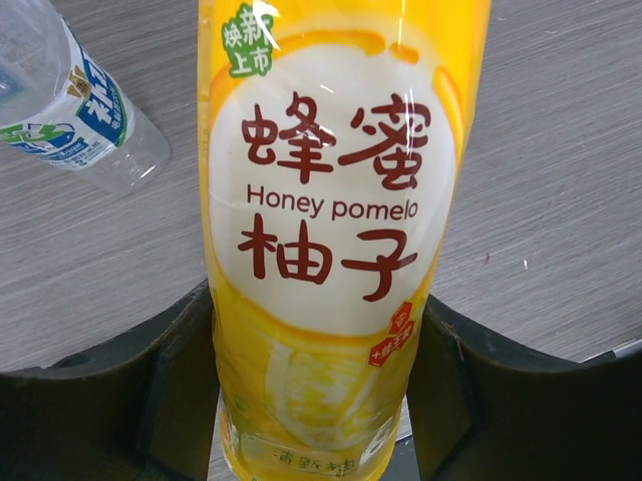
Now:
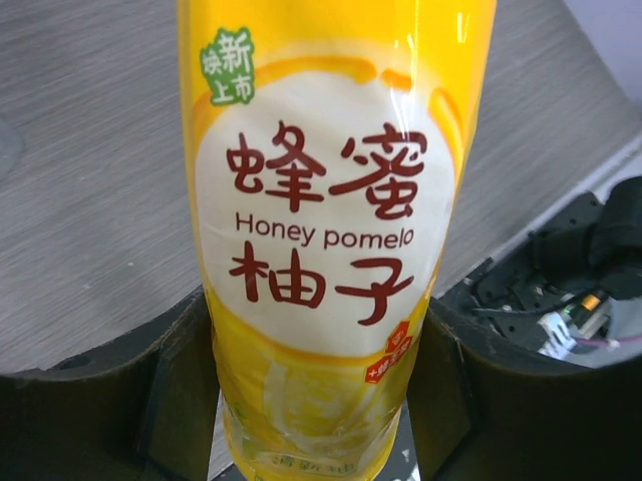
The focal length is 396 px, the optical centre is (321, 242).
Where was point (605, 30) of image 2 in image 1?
out of view
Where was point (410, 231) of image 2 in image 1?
moved
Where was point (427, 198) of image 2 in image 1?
moved
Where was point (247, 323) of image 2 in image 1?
moved
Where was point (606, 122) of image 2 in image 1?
out of view
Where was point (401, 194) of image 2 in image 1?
moved
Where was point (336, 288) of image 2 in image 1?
moved
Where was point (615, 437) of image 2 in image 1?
on the gripper
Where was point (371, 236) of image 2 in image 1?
moved
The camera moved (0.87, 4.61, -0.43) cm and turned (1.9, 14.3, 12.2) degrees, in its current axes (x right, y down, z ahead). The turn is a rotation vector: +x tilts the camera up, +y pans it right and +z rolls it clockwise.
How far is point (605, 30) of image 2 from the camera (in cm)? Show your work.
In image 1: out of view, so can't triangulate
Depth ≈ 49.7 cm
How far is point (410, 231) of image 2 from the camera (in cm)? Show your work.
In image 1: it moved, so can't triangulate
Depth ≈ 7.7 cm
